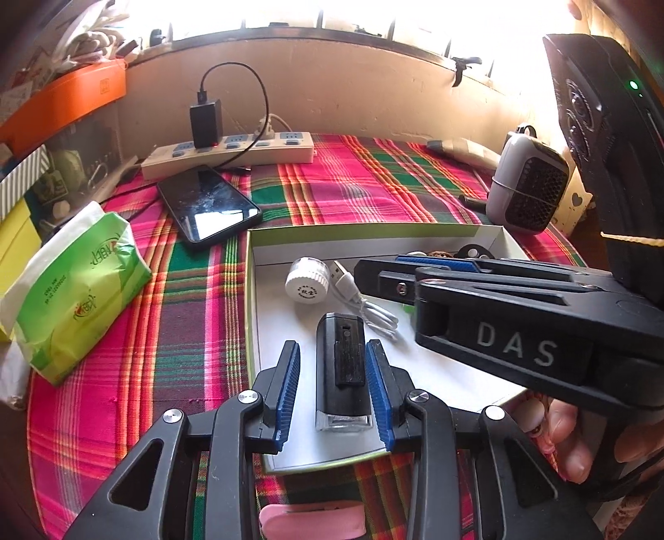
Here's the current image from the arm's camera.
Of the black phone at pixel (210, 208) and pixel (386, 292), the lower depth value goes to pixel (386, 292).
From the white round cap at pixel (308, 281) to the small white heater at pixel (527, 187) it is 28.4 cm.
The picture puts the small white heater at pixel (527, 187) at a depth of 22.6 cm.
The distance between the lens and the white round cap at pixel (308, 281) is 15.4 cm.
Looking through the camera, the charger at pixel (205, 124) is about 26.4 cm away.
